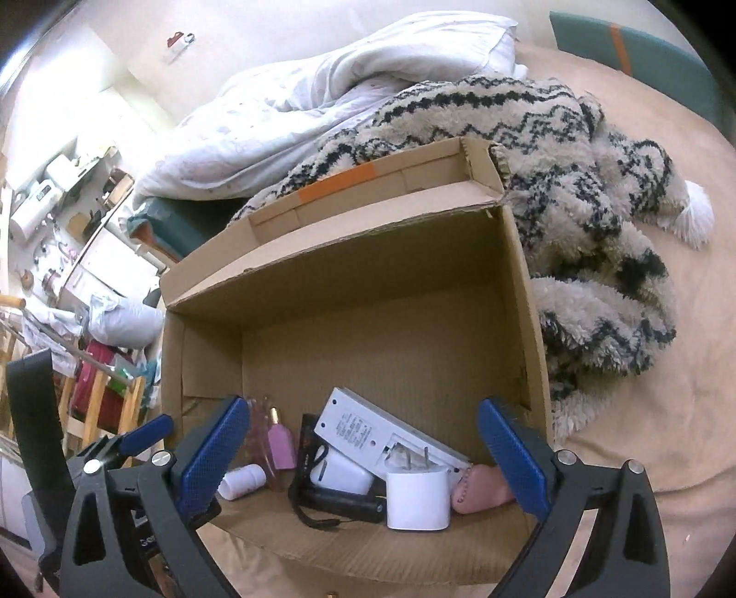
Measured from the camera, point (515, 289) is 0.12 meters away.
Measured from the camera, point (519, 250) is 0.11 meters away.
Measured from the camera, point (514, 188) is 0.22 meters away.
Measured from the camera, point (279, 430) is 0.24 meters away.
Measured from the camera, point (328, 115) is 0.44 meters away.
